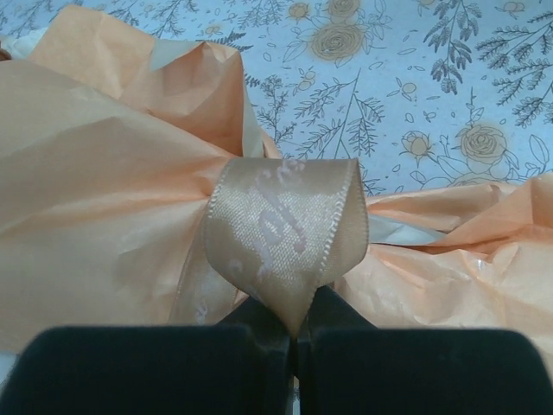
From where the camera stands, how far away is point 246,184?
0.273 ft

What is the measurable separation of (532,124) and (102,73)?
267mm

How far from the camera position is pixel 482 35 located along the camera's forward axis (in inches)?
9.96

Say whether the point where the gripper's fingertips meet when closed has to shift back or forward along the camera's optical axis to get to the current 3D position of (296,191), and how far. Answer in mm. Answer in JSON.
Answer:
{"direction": "back", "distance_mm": 68}

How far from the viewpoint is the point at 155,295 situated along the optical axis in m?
0.169

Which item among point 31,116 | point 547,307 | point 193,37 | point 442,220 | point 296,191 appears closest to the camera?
point 296,191

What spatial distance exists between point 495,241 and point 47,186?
0.194m

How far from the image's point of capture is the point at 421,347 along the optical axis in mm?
32

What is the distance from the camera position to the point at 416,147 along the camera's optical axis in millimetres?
231

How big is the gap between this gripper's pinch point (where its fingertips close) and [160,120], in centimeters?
8.8

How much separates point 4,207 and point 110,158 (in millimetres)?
45

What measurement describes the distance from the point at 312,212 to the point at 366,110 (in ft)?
0.650

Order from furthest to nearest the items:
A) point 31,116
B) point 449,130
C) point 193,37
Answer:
point 193,37 → point 449,130 → point 31,116

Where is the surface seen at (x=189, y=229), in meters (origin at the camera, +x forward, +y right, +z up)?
(0.169, -0.038, -0.010)

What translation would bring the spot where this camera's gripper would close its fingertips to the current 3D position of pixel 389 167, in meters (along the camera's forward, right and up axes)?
(0.082, 0.062, 0.046)

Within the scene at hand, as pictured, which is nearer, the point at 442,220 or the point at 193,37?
the point at 442,220

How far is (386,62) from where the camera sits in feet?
0.881

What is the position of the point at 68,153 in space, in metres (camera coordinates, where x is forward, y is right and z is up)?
(0.159, -0.085, 0.022)

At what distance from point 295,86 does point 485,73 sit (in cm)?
13.3

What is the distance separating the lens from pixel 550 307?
137 mm

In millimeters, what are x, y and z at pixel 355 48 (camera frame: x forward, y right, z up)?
(283, 61, 122)

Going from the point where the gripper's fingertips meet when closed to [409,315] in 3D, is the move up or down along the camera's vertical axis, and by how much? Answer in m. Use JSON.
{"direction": "down", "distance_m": 0.020}

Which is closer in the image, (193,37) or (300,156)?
(300,156)

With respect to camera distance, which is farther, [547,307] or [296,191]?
[547,307]

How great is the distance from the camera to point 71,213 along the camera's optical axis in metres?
0.163

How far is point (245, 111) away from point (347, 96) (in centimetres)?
10.6

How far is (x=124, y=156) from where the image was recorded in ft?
0.540
